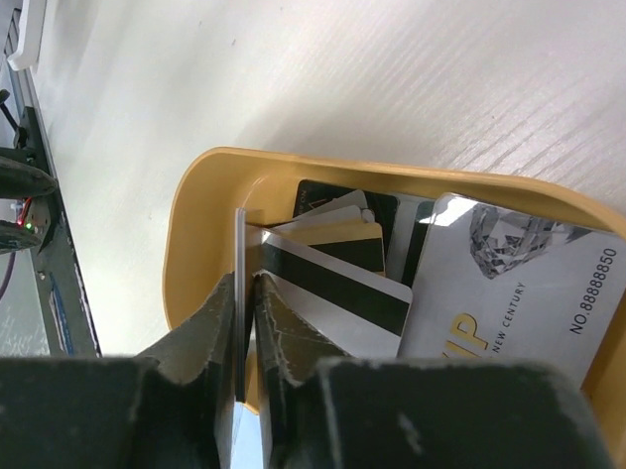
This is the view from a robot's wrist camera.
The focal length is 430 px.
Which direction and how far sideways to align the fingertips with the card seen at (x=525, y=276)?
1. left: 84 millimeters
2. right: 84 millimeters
2.
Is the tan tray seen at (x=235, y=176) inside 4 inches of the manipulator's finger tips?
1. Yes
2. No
1.
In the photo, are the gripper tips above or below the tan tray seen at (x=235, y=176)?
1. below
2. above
1.
